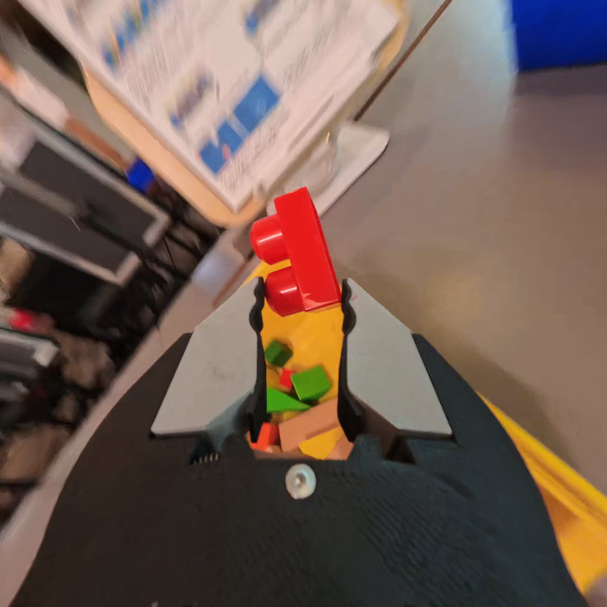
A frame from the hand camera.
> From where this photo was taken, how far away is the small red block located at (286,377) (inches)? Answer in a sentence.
Seen from the camera, the small red block located at (286,377) lies at a depth of 11.7 in.
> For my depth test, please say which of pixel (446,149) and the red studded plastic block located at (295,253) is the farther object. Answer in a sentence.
When pixel (446,149) and the red studded plastic block located at (295,253) are compared by camera distance, the farther is pixel (446,149).
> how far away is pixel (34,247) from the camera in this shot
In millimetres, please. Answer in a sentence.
Pixel (34,247) appears at a camera distance of 588 mm.
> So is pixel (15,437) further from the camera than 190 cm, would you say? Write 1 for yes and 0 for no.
1
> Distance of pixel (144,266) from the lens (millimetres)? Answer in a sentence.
Pixel (144,266) appears at a camera distance of 2014 mm.
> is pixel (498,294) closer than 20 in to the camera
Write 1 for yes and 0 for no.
1
